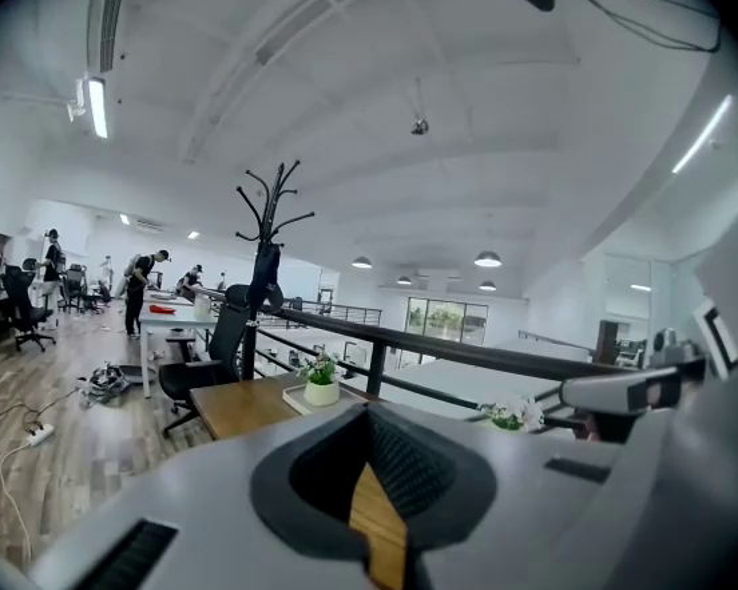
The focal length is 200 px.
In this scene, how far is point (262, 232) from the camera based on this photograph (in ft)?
2.63

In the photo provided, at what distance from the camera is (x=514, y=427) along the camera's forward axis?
0.45m

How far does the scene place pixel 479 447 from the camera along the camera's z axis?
55 millimetres

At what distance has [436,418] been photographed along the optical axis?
86 millimetres
